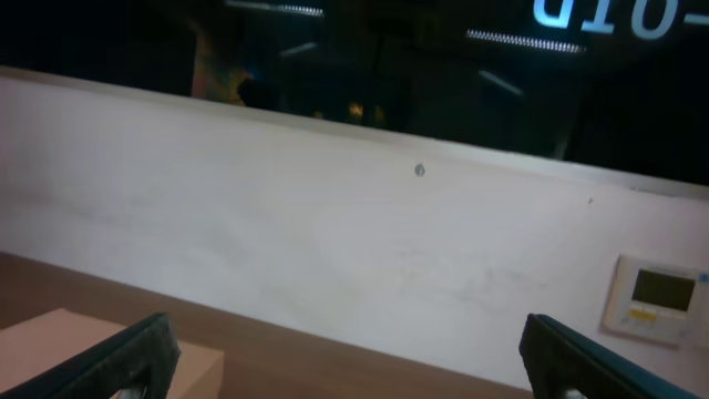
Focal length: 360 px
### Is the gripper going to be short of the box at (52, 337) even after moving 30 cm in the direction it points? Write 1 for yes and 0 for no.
0

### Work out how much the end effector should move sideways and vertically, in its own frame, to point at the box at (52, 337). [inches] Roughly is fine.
left 11 / down 8

